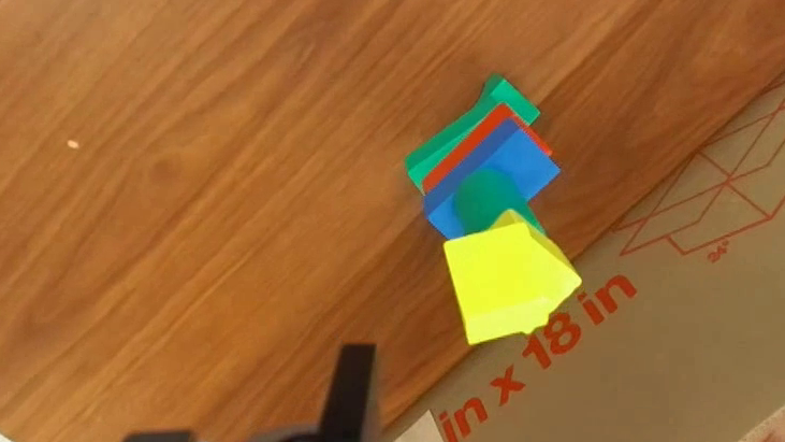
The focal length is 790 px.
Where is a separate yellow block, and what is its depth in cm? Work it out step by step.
Position in the image: (512, 272)
Edge pixels: (458, 301), (559, 250)
Apparent size = √((559 − 458)² + (301 − 250)²) = 113 px
Real size ≈ 3.9 cm
Depth = focal length × real size / apparent size = 790 × 3.9 / 113 = 27.3 cm
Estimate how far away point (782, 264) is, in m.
0.427
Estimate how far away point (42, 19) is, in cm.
41.8
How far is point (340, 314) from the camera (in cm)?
50.9
